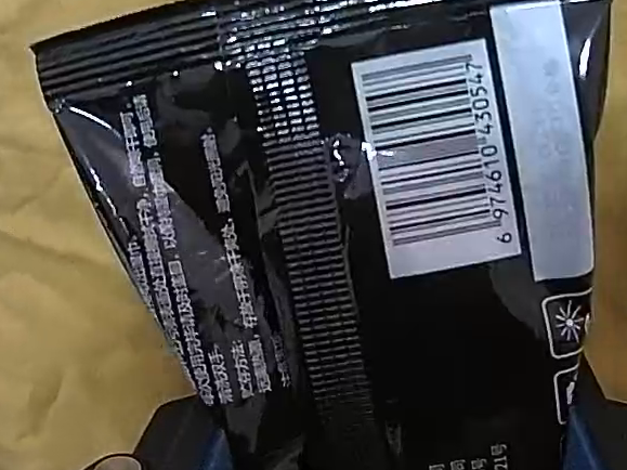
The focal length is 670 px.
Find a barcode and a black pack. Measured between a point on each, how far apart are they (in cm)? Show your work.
Barcode: pixel (432, 115), depth ≈ 7.3 cm
Black pack: pixel (336, 178), depth ≈ 7.5 cm
Difference in the image plane ≈ 1.3 cm
Depth difference = 7.5 - 7.3 = 0.2 cm
Total distance = √(difference in the image plane² + depth difference²) = √(1.3² + 0.2²) = 1.3 cm
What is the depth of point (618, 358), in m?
0.107
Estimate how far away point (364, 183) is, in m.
0.075
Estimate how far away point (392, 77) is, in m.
0.072
